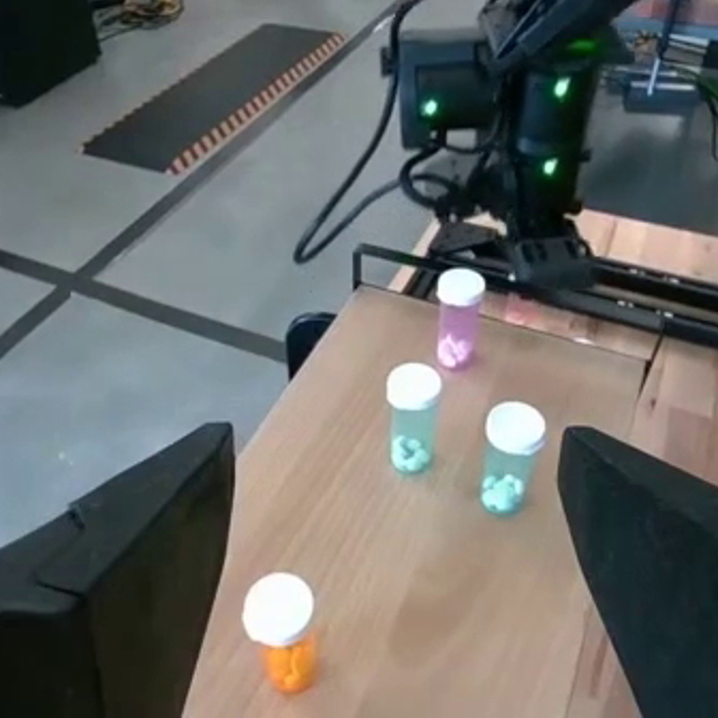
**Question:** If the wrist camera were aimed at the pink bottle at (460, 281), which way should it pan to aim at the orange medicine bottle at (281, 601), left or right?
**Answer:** left

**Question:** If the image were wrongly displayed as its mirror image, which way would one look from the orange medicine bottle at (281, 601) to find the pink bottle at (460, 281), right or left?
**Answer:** left

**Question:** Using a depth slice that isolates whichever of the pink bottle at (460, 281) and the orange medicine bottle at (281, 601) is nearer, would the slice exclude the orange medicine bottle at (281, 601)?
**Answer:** no

